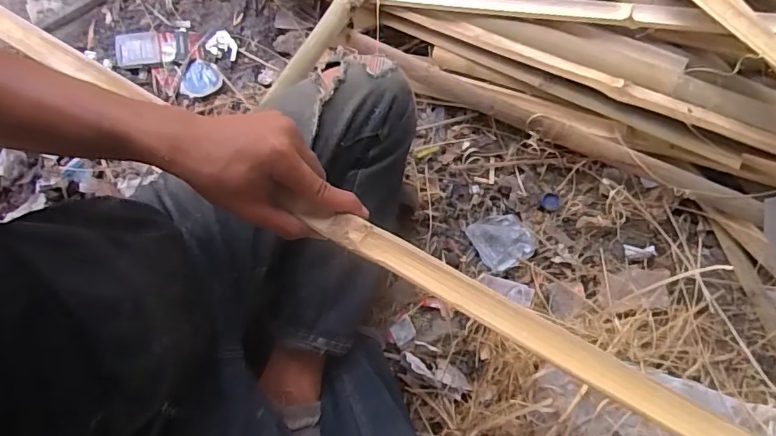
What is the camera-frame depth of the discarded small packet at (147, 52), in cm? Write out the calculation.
Edge pixels: (115, 52), (189, 45)
Real size across the view ≈ 12.6 cm
Apparent size = √((189 − 115)² + (52 − 45)²) = 74 px
Focal length ≈ 500 px
Depth = focal length × real size / apparent size = 500 × 12.6 / 74 = 85.1 cm
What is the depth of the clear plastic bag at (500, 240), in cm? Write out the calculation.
Edge pixels: (488, 216), (517, 265)
Real size across the view ≈ 9.0 cm
Apparent size = √((517 − 488)² + (265 − 216)²) = 57 px
Depth = focal length × real size / apparent size = 500 × 9.0 / 57 = 78.9 cm
